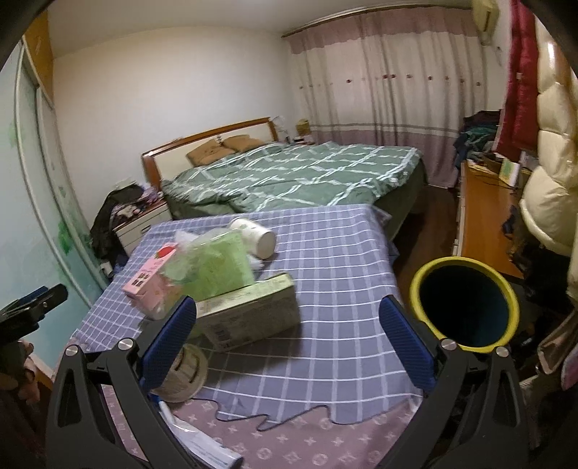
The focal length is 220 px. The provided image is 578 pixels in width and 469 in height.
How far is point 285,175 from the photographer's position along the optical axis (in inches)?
60.38

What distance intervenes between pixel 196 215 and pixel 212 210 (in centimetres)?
26.6

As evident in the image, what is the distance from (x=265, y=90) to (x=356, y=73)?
1.373 metres

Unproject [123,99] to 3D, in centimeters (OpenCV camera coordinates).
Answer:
(-175.3, -147.3, 154.3)

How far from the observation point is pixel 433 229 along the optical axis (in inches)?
67.34

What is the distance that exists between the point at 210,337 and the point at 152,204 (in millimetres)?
2136

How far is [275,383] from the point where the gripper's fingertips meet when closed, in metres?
0.147

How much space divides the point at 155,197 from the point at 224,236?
2161 millimetres

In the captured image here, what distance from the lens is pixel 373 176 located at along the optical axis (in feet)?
3.952

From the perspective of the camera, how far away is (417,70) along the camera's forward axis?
5.924ft

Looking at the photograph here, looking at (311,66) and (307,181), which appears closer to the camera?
(307,181)

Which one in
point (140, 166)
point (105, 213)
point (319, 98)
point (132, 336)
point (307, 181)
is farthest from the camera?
point (319, 98)

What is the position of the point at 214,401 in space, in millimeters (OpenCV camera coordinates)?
(-81, 186, 188)

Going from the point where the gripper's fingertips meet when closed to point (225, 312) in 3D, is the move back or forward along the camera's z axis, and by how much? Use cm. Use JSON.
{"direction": "forward", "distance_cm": 9.2}

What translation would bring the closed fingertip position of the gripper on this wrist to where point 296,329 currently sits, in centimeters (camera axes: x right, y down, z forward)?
(1.0, 8.3, 13.7)

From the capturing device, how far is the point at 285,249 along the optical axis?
42.7 cm

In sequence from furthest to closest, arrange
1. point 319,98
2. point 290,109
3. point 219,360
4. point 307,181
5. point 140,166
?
point 290,109 > point 319,98 > point 140,166 > point 307,181 > point 219,360

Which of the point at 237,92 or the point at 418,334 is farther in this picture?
the point at 237,92

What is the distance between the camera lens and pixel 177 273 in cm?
22.5

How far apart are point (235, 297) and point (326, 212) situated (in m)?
0.318

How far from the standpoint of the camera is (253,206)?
1152 mm

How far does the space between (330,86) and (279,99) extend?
834 mm

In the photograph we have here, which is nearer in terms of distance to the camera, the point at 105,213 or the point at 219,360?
the point at 219,360

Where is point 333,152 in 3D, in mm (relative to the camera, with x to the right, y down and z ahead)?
(430, -777, 1932)

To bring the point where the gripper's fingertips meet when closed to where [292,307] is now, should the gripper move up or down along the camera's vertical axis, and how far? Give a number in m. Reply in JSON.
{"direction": "down", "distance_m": 0.049}

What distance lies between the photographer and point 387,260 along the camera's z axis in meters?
0.347

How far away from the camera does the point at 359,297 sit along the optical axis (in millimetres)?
294
